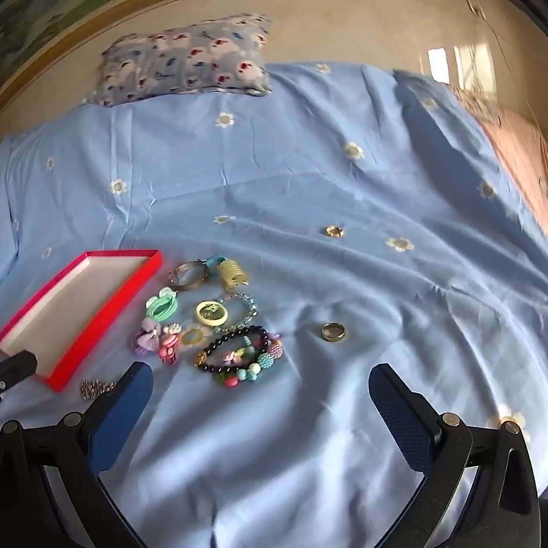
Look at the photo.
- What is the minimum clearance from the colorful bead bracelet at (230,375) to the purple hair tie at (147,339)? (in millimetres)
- 58 mm
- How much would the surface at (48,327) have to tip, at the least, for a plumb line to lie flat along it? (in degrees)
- 88 degrees
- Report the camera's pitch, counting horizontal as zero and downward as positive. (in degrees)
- 33 degrees
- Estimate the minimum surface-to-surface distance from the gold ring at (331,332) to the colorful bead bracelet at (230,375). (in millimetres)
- 50 mm
